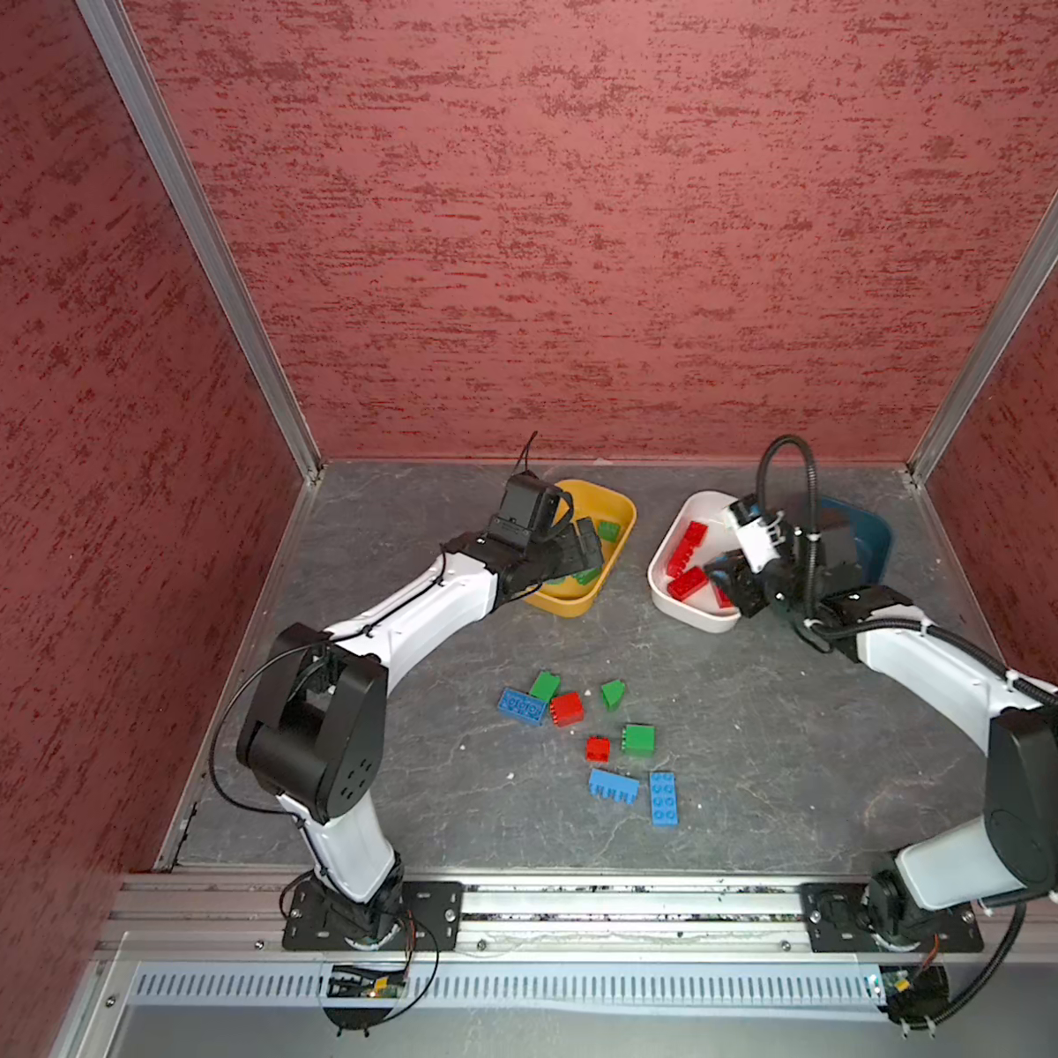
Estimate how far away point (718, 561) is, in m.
0.897
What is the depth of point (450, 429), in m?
1.214
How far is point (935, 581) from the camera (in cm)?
107.5
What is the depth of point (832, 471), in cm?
123.3
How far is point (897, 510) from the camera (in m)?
1.182
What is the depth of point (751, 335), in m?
1.045
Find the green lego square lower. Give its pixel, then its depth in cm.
(637, 740), 87.7 cm
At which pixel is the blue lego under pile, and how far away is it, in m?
(528, 711), 0.910 m
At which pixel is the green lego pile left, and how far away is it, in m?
(544, 684), 0.922 m
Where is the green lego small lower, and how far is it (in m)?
(613, 694), 0.916 m
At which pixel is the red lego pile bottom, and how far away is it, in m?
(568, 710), 0.918 m
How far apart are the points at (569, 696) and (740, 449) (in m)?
0.599
